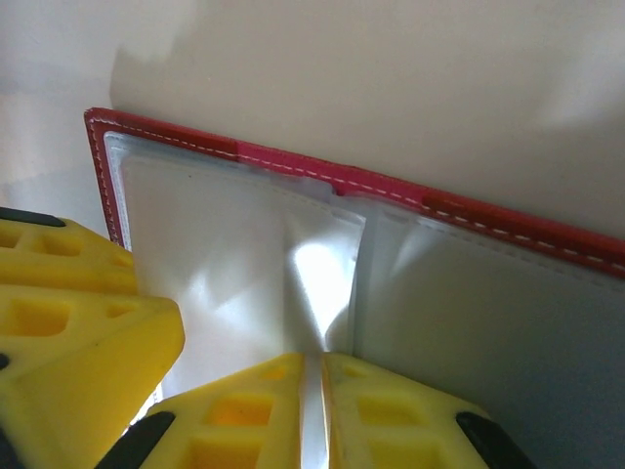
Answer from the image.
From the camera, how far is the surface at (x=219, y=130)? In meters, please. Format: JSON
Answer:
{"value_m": 0.088}
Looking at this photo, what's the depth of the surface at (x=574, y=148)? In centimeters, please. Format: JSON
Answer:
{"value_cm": 5.1}
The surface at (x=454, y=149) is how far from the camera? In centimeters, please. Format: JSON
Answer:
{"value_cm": 6.0}
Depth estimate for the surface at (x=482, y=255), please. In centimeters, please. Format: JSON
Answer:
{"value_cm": 6.2}
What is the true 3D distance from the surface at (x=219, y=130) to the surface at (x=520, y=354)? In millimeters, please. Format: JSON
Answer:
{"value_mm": 75}
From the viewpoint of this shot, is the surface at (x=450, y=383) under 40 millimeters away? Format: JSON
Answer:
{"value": false}
